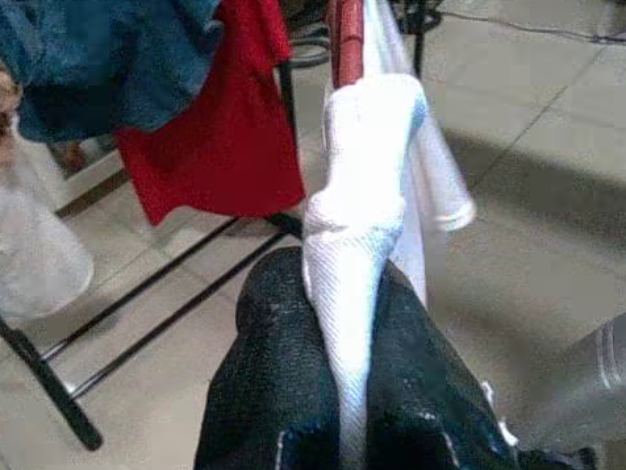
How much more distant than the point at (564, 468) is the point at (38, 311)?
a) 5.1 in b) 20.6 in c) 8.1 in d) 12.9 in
d
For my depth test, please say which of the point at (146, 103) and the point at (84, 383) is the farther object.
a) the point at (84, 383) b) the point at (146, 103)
a
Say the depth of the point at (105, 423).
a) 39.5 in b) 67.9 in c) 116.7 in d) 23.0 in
a
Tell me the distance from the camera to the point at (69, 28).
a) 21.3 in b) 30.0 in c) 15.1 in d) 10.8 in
b
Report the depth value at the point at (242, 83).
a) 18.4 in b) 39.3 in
b
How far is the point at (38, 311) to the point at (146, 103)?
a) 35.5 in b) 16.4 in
b
